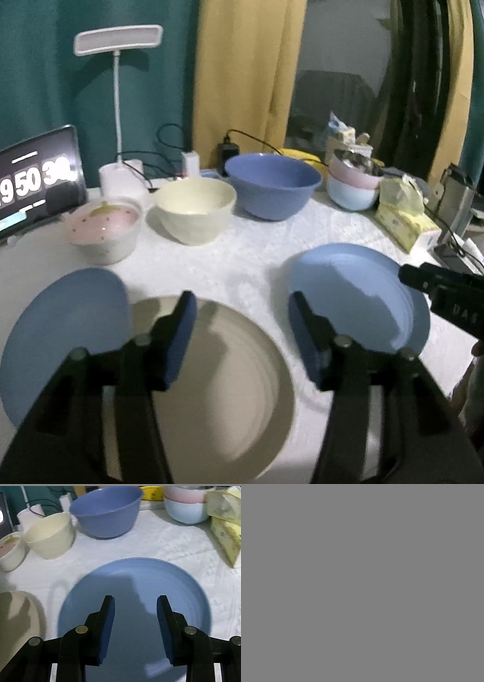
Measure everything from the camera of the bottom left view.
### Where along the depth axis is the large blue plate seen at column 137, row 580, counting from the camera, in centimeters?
23.9 centimeters

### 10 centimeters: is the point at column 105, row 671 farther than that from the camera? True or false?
true

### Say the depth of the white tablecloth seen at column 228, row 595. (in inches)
7.6 inches

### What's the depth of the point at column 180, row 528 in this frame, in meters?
0.315 meters

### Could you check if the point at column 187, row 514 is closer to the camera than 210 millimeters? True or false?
false

